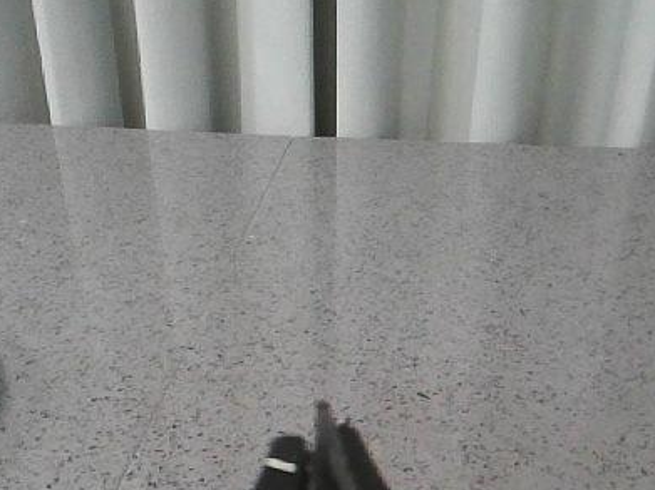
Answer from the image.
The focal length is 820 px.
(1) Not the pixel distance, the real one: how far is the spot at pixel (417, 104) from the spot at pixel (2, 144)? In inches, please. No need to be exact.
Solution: ~14 in
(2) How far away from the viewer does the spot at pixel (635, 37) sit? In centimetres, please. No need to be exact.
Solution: ~67 cm
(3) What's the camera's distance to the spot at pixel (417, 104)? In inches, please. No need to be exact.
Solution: ~29 in
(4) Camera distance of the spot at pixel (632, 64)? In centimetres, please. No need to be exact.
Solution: ~68 cm
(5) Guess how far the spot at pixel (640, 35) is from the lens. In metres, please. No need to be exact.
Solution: ~0.67 m
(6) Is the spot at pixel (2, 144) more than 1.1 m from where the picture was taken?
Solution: no
